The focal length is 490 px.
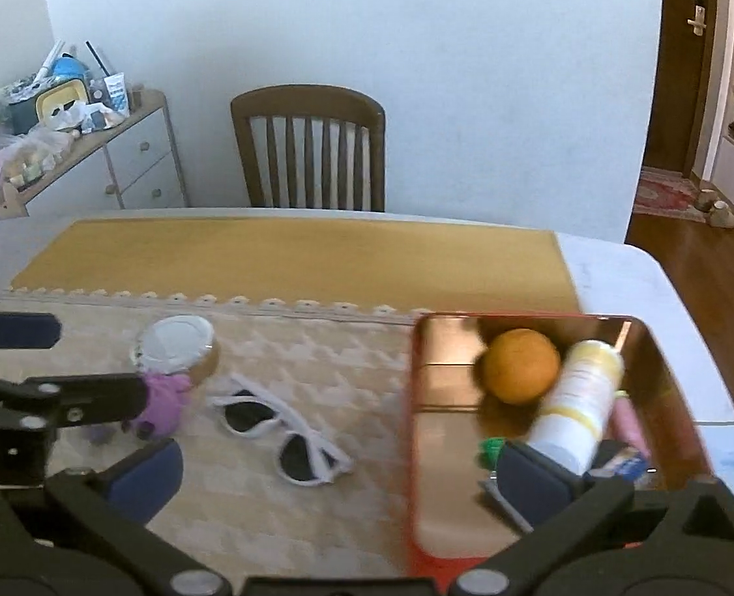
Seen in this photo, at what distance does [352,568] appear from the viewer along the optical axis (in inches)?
9.99

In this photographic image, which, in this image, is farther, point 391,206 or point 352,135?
point 391,206

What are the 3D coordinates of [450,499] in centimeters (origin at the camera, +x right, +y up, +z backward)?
(5.4, -12.7, -28.6)

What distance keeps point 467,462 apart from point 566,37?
1066mm

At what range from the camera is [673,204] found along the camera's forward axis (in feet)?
7.343

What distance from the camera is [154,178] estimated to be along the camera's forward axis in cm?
116.5

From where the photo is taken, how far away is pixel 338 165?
1.150 m

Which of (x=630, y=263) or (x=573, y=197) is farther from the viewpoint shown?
(x=573, y=197)

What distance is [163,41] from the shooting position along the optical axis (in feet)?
3.527

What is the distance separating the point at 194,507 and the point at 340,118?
0.947 m

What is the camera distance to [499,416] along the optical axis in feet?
1.107

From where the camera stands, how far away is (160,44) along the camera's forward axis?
1083mm

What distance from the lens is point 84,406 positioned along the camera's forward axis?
0.144 meters

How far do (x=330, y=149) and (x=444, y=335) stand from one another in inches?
36.29

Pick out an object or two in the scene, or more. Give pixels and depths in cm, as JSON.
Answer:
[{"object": "wooden chair", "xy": [310, 146], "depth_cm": 118.4}, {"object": "round white-lidded container", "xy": [175, 342], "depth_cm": 38.3}]

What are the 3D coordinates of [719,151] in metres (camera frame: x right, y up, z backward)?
(2.086, 0.900, -2.214)

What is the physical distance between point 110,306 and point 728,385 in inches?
66.75

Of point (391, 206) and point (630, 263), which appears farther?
point (391, 206)
